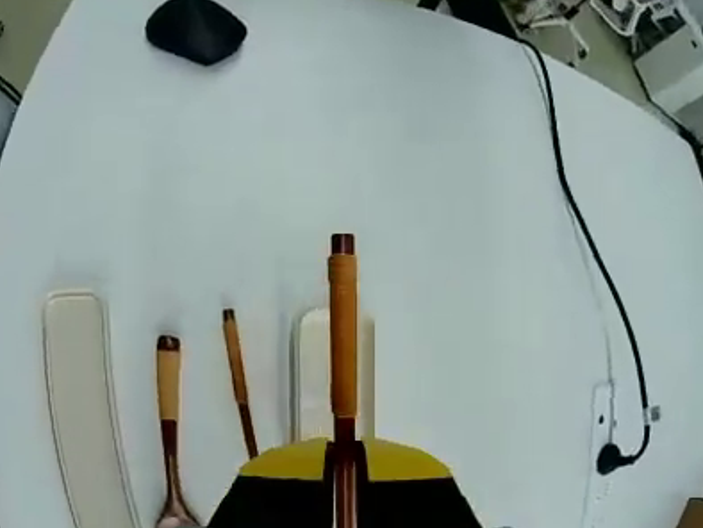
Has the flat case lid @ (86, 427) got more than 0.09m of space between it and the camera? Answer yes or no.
Yes.

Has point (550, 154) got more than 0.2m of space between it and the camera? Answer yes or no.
Yes.

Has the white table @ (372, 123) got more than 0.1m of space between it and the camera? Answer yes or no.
Yes.

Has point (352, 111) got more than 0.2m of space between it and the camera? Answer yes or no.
Yes.

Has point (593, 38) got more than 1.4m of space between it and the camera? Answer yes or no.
Yes.

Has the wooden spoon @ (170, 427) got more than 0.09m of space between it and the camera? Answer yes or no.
Yes.

